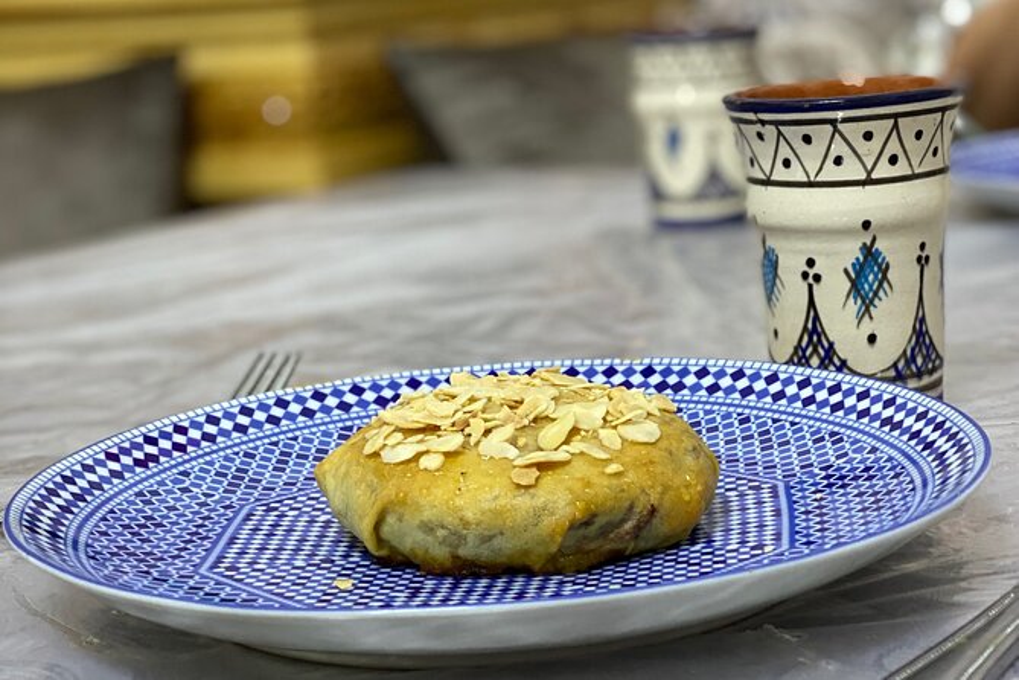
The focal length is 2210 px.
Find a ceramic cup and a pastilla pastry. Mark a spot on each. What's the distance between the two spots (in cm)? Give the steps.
Ceramic cup: at (850, 220), depth ≈ 75.2 cm
Pastilla pastry: at (520, 476), depth ≈ 62.7 cm
Difference in the image plane ≈ 13.8 cm
Depth difference = 75.2 - 62.7 = 12.5 cm
Total distance = sqrt(difference in the image plane^2 + depth difference^2) = sqrt(13.8^2 + 12.5^2) = 18.6 cm
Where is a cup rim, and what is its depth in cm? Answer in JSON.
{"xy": [838, 93], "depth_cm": 79.5}
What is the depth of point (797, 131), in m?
0.746
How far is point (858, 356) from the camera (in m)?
0.765
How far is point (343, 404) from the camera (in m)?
0.760
